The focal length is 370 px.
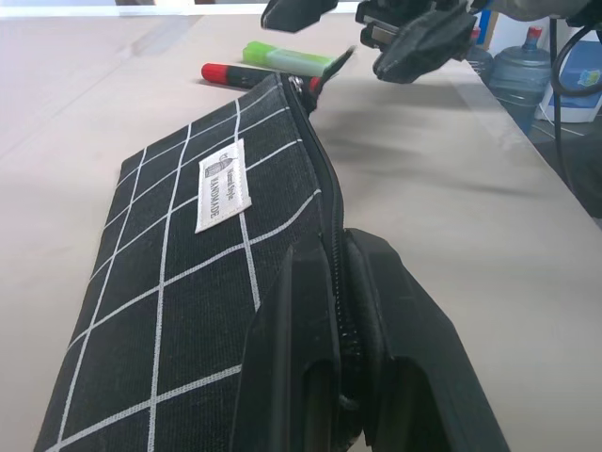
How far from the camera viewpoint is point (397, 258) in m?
0.077

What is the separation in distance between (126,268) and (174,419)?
0.298 feet

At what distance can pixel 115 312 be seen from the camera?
16.1 centimetres

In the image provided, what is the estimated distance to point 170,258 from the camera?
6.34 inches

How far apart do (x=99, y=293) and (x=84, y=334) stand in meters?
0.022

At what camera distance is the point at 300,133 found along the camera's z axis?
0.523 feet

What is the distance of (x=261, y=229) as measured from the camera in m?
0.133

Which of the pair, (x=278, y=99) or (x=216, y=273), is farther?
(x=278, y=99)

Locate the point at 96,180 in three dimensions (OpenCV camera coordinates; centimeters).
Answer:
(-15.8, -3.6, 28.4)

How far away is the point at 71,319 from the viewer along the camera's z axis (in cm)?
19.0

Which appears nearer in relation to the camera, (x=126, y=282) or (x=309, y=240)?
(x=309, y=240)

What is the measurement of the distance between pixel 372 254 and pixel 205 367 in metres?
0.071

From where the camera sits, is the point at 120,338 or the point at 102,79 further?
the point at 102,79

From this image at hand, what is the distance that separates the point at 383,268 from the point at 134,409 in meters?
0.100

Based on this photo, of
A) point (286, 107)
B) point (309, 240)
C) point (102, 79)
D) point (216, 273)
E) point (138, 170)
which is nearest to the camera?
point (309, 240)

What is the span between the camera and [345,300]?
0.074 meters

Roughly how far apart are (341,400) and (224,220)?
0.105 m

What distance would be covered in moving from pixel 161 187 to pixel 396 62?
145 mm

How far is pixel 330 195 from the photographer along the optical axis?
117 mm

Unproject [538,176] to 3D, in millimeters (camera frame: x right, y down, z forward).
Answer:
(169, -36, 263)

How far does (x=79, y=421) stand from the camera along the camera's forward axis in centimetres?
13.3

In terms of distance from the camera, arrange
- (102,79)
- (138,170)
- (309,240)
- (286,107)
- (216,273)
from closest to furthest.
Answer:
(309,240), (216,273), (286,107), (138,170), (102,79)

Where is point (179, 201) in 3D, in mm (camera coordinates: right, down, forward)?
(-63, -14, 193)
